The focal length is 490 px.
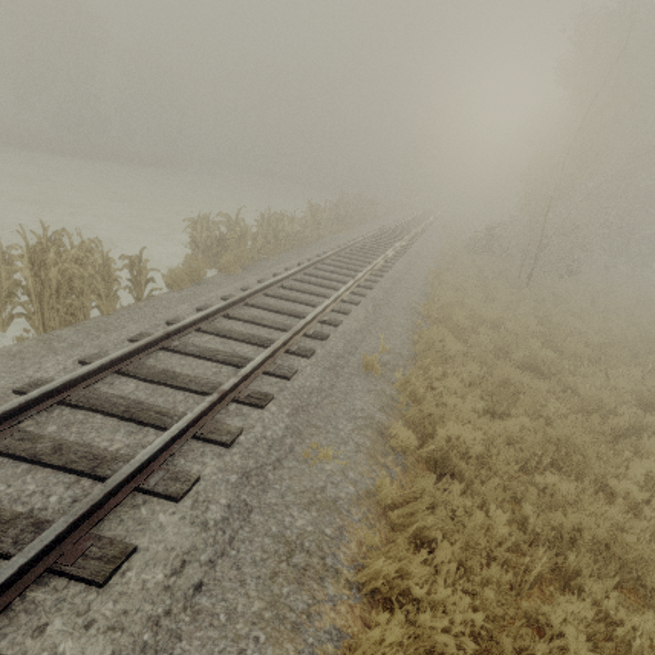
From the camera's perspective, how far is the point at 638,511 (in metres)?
6.34

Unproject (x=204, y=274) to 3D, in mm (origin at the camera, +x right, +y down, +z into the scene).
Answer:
(-2938, -1246, 12631)

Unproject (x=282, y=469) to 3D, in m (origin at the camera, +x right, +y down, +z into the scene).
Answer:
(-0.47, 1.56, 5.36)

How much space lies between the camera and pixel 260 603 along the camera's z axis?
366 centimetres

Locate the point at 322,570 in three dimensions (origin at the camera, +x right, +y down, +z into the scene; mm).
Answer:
(-36, 2088, 4090)

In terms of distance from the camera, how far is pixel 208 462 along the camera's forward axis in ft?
16.6

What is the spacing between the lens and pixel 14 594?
3306mm

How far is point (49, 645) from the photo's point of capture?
3.07 meters

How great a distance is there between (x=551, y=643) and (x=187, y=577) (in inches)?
119

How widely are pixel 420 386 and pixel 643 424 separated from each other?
444 cm

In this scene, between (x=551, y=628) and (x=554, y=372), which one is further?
(x=554, y=372)

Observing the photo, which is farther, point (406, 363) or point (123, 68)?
point (123, 68)

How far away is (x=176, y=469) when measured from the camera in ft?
15.7

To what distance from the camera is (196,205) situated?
31.5 m

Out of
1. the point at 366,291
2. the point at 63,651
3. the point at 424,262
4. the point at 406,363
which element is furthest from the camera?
the point at 424,262

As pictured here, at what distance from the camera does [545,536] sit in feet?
17.1

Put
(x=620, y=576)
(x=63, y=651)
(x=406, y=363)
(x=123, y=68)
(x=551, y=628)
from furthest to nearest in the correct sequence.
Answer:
(x=123, y=68) > (x=406, y=363) > (x=620, y=576) > (x=551, y=628) > (x=63, y=651)

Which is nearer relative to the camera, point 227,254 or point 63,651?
point 63,651

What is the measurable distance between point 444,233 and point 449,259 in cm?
1229

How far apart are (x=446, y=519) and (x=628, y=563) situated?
6.48ft

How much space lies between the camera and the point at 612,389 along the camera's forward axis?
989 cm
